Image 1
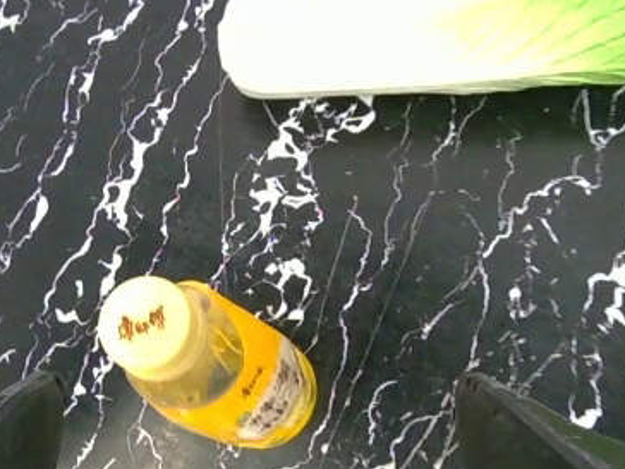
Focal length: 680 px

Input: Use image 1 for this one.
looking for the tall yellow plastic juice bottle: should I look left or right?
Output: left
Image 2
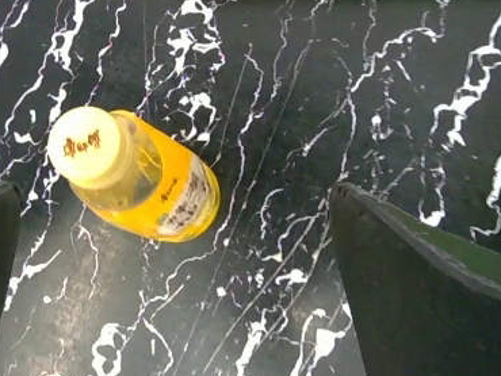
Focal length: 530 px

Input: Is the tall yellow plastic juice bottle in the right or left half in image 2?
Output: left
